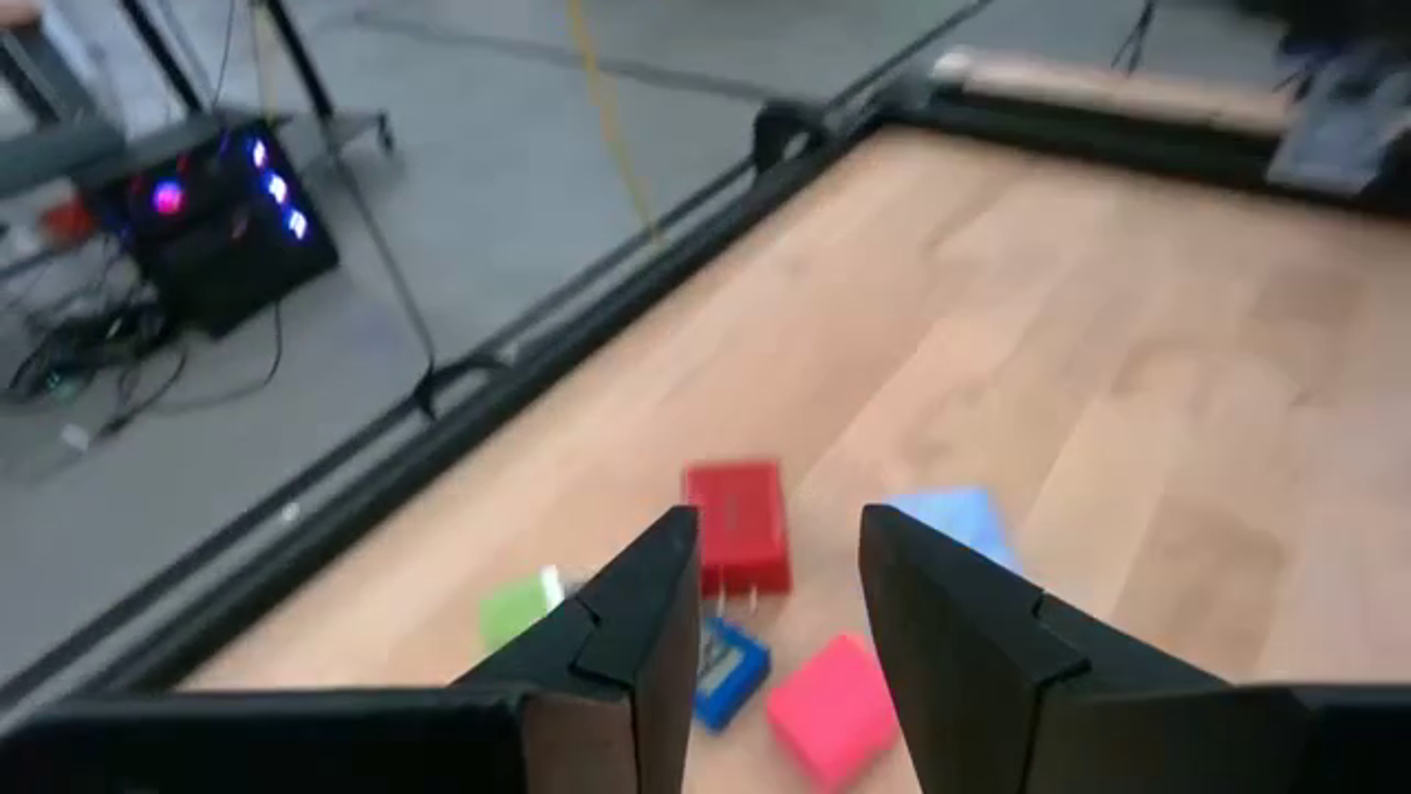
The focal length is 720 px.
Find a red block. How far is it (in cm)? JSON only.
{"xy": [733, 486], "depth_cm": 31.8}
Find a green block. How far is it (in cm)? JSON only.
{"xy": [525, 598], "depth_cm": 28.6}
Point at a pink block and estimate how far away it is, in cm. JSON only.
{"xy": [830, 713], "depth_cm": 23.7}
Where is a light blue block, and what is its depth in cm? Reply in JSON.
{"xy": [957, 510], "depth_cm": 29.5}
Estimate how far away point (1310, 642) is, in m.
0.264
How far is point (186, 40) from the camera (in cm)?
268.7
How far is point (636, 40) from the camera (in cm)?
352.6
